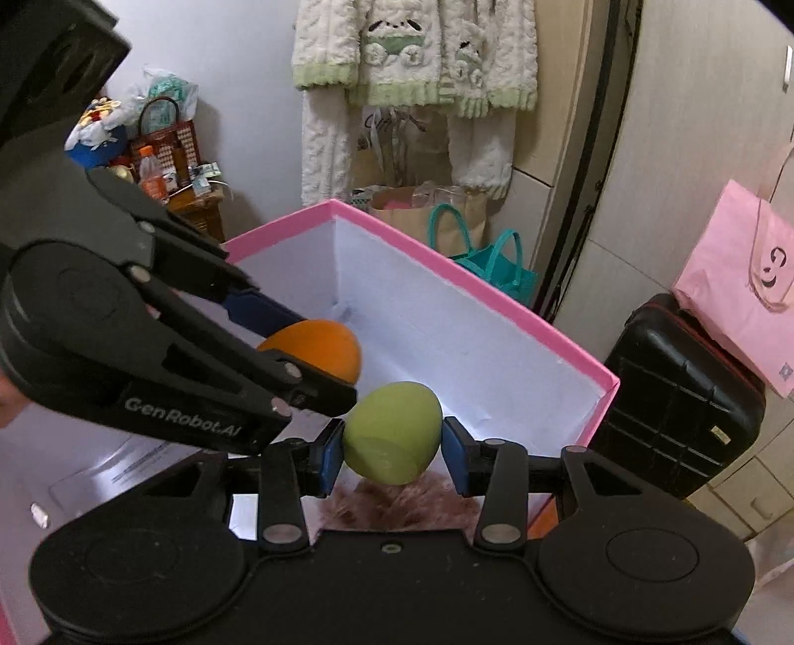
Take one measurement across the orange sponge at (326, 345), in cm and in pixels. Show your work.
True size ≈ 4.1 cm
Opposite edges: (281, 329), (361, 359)
Size in the image = √((361 - 281)² + (359 - 329)²) = 85 px
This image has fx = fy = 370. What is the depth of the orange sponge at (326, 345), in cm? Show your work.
Distance from the camera = focal length · true size / size in the image = 370 · 4.1 / 85 = 17.8 cm
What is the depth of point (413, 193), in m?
0.999
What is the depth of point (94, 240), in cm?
8.3
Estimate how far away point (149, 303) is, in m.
0.089
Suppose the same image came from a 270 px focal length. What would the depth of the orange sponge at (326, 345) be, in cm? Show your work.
Distance from the camera = focal length · true size / size in the image = 270 · 4.1 / 85 = 13.0 cm
